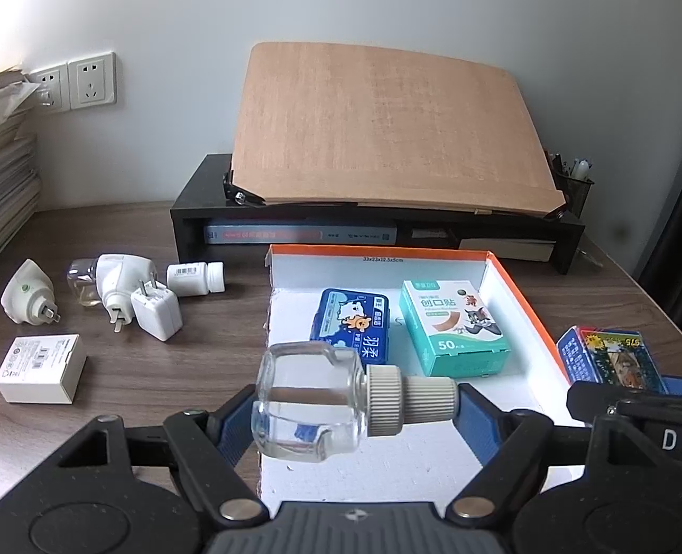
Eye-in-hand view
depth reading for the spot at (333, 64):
456 mm
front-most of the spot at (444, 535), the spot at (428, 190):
the spot at (444, 535)
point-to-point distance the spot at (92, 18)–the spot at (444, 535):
666 mm
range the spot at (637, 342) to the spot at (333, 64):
455 mm
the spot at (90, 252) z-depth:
427 mm
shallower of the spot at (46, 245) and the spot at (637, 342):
the spot at (637, 342)
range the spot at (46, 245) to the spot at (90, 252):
96 mm
